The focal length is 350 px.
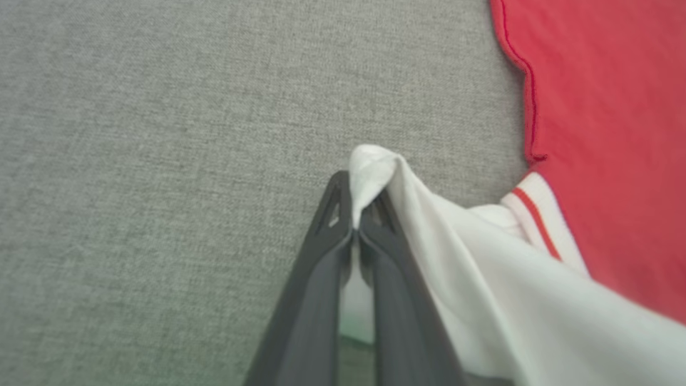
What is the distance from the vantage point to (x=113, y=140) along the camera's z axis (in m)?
0.11

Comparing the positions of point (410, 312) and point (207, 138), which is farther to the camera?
point (207, 138)

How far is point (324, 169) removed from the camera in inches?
4.62

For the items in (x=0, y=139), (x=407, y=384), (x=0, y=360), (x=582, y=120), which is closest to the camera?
(x=407, y=384)

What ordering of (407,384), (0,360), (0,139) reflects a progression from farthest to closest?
(0,139)
(0,360)
(407,384)

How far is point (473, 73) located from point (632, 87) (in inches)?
3.11

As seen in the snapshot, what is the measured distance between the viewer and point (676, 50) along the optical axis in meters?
0.18

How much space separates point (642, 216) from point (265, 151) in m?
0.13

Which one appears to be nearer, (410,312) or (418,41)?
(410,312)

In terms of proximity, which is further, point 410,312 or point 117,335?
point 117,335

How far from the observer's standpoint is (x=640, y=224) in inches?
4.71

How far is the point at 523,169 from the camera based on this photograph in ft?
0.42

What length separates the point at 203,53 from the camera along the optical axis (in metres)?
0.13

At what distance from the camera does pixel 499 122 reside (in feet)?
0.45

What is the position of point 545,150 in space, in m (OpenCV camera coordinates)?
(0.076, -0.016, 0.128)

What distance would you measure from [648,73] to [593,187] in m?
0.09

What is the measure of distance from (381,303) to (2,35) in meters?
0.17

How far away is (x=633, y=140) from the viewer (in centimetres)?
13.9

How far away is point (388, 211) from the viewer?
89 mm

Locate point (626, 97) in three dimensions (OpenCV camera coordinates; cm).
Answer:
(12.9, -4.3, 15.1)

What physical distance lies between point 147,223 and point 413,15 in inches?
5.69

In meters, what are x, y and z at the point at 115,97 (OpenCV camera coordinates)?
(-0.081, -0.034, 0.119)

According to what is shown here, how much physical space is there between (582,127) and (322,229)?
0.12 meters
